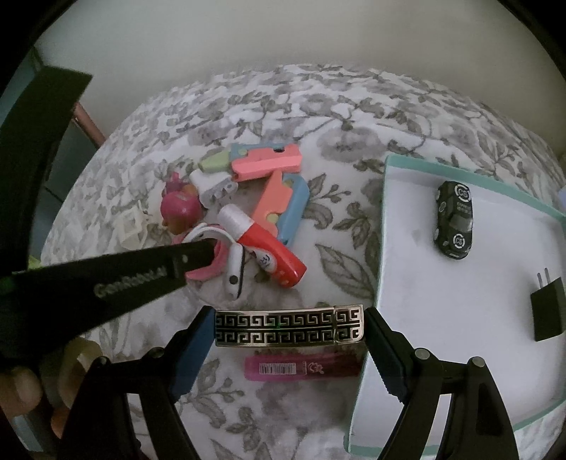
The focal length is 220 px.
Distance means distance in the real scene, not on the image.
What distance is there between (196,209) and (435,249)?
214mm

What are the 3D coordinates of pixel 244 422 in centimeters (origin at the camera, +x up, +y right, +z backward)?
(-13.5, -3.3, -12.9)

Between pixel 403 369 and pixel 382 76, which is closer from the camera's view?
pixel 403 369

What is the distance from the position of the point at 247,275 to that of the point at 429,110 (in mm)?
338

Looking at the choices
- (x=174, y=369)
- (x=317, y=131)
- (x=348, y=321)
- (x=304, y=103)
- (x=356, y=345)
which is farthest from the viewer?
(x=304, y=103)

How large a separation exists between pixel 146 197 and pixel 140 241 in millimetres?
82

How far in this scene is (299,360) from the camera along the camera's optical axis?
13.7cm

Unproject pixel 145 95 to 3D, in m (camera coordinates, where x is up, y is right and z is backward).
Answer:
(0.609, -0.557, -0.564)

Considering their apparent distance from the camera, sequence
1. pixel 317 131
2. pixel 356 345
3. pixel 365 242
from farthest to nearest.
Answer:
pixel 317 131 > pixel 365 242 > pixel 356 345

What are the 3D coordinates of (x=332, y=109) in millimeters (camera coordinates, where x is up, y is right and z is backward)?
(191, 63, -249)

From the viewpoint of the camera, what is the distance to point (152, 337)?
6.80 inches

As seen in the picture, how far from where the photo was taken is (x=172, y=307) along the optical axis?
18.2 centimetres

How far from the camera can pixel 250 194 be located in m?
0.21

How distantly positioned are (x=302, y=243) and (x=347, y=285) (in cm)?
5.1

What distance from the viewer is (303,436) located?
11.7 cm

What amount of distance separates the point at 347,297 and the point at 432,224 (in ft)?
0.33

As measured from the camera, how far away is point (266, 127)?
25.4cm

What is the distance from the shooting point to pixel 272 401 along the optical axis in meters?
0.13

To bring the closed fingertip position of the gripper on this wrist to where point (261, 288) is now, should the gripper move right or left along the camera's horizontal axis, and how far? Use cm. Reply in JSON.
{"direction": "left", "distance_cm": 2.1}

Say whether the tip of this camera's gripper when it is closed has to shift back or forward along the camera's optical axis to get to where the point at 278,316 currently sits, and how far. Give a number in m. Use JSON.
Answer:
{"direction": "back", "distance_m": 0.024}

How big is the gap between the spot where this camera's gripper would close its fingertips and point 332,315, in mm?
34

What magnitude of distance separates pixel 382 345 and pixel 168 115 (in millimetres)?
558

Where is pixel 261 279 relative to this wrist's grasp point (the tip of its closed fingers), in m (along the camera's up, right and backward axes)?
(0.012, -0.021, -0.047)

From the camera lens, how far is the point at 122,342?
6.94 inches

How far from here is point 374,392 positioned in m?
0.12

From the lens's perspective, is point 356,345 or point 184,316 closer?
point 356,345

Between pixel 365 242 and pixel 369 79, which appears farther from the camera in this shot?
pixel 369 79
